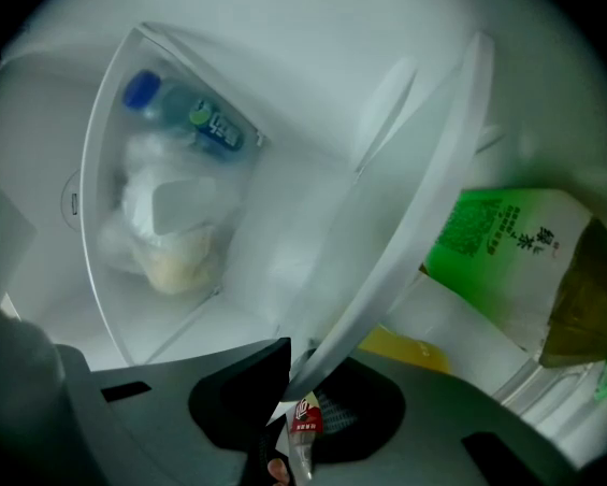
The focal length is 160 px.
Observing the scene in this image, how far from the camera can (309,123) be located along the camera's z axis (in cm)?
18.1

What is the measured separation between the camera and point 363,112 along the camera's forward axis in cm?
11.9

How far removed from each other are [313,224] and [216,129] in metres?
0.228

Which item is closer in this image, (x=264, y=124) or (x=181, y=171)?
(x=181, y=171)

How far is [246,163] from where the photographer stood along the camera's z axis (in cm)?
28.7

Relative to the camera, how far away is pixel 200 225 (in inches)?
9.47

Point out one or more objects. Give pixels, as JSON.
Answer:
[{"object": "green tea bottle", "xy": [528, 263]}]

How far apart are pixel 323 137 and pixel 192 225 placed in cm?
23.4

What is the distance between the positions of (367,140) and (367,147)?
19 millimetres

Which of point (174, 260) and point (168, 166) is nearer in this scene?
point (168, 166)

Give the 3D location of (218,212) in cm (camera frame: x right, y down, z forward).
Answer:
(-15.4, -5.7, 27.5)

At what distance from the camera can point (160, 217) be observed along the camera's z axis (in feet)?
0.515

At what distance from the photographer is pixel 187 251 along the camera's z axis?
23.4 centimetres

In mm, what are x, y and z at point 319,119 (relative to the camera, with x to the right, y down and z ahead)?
(19, -143, 165)

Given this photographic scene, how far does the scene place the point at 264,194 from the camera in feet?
1.072

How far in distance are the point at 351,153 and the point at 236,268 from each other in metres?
0.339

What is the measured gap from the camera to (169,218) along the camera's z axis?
171 millimetres
